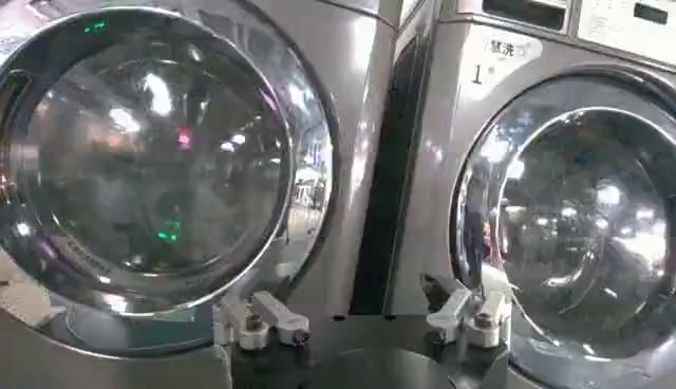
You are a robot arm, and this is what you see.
<question>Estimate how far from the lens the spot at pixel (269,226) is. Give it in centimetres.</question>
<answer>approximately 55.2 centimetres</answer>
<question>What's the range from the camera to the spot at pixel (440,254) (centimetres)?</question>
<answer>approximately 60.6 centimetres</answer>
<question>What's the distance from my viewpoint to the spot at pixel (627,113) (centimetres)?</question>
<answer>approximately 62.2 centimetres</answer>
<question>Need depth of the spot at pixel (339,283) from the camera. Give it in centimetres.</question>
<answer>approximately 60.5 centimetres</answer>
<question>Find the depth of the spot at pixel (462,214). Give it in centimetres.</question>
<answer>approximately 60.0 centimetres</answer>
